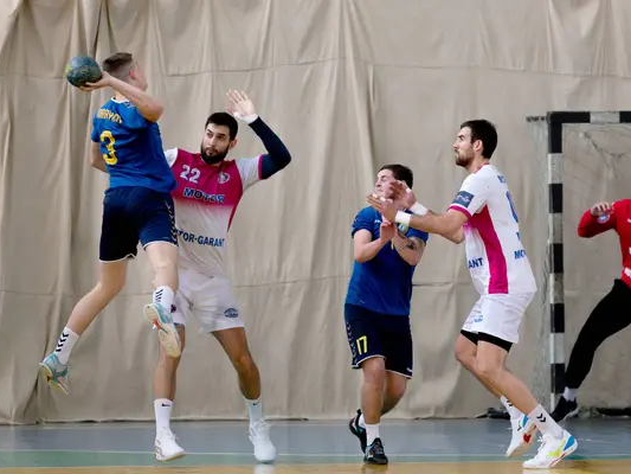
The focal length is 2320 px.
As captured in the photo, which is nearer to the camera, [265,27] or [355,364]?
[355,364]

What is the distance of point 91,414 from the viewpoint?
22.6m

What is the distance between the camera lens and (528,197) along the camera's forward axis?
23.8 metres

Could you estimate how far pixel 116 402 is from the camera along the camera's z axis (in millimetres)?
22710

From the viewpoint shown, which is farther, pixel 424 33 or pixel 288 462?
pixel 424 33

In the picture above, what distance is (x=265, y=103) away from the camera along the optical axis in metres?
23.4

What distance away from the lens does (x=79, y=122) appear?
23.0m

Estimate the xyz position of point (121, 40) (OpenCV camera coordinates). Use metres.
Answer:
(-1.94, -1.95, 23.15)

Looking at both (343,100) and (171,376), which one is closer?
(171,376)

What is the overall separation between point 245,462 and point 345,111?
858cm

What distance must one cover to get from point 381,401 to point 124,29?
8733mm

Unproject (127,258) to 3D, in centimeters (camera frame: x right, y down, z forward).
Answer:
(-121, 14, 1489)

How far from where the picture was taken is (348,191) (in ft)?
76.7

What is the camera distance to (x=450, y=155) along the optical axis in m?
23.6

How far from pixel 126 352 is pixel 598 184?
5232mm

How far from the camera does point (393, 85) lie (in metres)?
23.6

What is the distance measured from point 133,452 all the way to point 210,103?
275 inches

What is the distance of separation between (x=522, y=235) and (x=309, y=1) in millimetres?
3234

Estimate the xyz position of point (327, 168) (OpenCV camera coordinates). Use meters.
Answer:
(0.12, -0.68, 23.22)

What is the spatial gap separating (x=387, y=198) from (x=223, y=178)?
225 cm

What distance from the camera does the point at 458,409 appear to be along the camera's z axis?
23.2m
